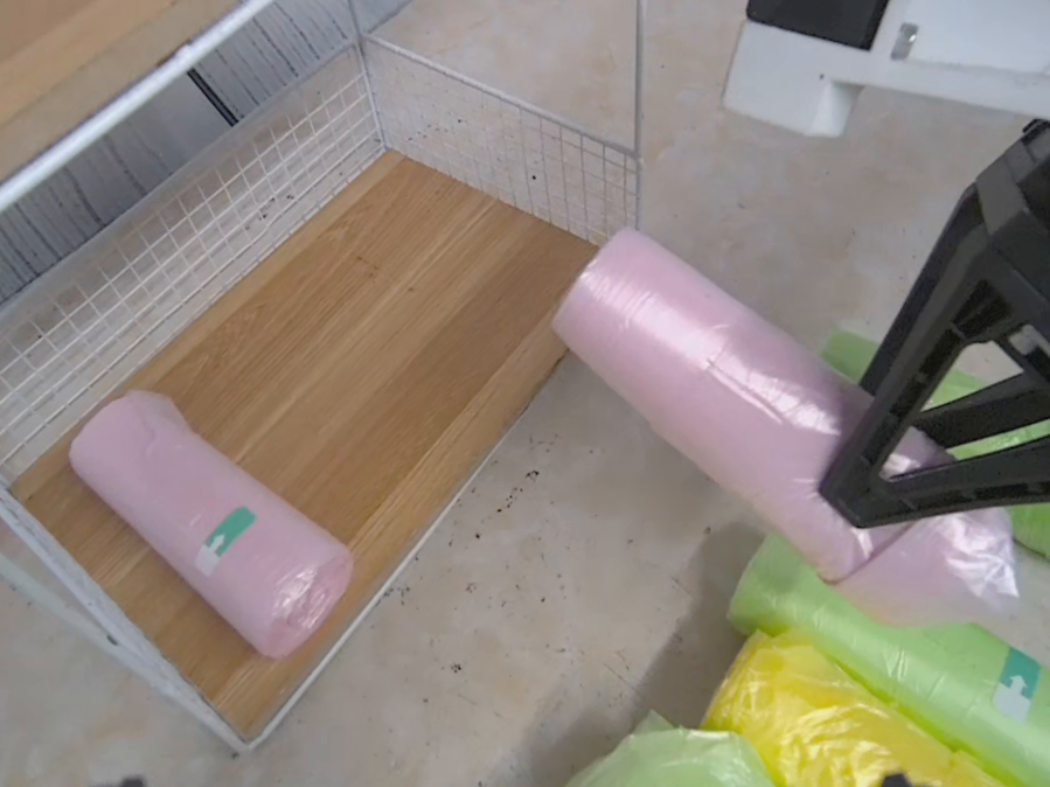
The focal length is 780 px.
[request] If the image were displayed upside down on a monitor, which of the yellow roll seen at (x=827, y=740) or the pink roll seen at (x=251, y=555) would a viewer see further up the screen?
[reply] The yellow roll.
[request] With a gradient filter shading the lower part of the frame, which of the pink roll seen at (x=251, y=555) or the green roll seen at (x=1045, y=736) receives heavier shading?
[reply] The green roll.
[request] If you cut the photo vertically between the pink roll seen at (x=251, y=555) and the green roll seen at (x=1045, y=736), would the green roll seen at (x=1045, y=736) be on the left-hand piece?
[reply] No.
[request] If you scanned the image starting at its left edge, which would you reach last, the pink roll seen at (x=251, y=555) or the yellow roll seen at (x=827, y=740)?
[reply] The yellow roll.
